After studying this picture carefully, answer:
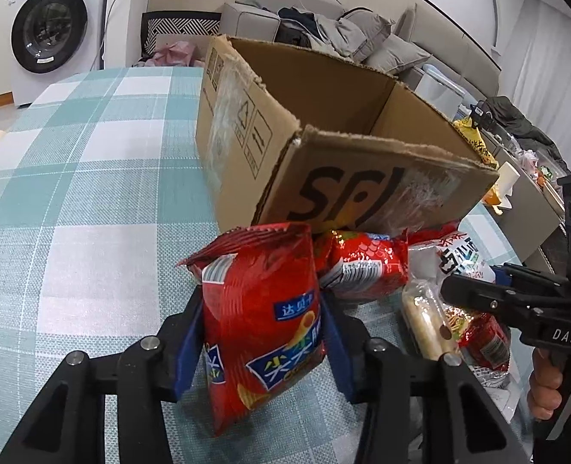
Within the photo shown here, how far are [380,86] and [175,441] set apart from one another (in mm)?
393

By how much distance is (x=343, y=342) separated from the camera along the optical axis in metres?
0.082

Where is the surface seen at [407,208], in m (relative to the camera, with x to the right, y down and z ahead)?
(0.080, -0.015, 0.160)

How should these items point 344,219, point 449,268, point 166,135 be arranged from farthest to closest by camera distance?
1. point 166,135
2. point 449,268
3. point 344,219

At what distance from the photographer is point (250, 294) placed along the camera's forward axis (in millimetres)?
91

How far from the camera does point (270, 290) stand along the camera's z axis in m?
0.091

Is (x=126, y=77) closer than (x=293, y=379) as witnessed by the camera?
No

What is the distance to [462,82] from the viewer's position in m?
2.375

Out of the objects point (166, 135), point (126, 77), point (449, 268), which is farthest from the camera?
point (126, 77)

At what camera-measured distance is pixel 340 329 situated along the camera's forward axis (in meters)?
0.090

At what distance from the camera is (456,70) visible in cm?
232.1

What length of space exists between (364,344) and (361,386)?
16 mm

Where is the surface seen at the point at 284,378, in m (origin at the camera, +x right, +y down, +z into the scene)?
(0.001, 0.060, 0.097)

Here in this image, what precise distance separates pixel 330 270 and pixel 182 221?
128 mm

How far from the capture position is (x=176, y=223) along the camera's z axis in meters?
0.198

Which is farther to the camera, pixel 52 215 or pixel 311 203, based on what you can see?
pixel 52 215

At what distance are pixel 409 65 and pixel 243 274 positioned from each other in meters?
2.328

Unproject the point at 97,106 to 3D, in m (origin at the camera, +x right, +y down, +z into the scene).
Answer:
(-0.263, -0.177, 0.271)

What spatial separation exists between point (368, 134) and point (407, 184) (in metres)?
0.241

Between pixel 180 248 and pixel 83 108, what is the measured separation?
287 mm

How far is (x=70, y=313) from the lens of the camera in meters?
0.123

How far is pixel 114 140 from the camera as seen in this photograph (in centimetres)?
23.7
